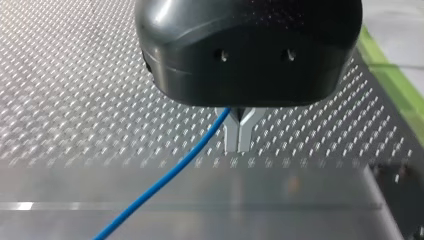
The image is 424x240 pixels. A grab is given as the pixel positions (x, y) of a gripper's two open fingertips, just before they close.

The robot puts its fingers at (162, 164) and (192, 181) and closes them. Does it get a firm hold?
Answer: Yes

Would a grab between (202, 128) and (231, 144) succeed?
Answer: No

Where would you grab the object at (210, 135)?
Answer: [[165, 166], [187, 180]]

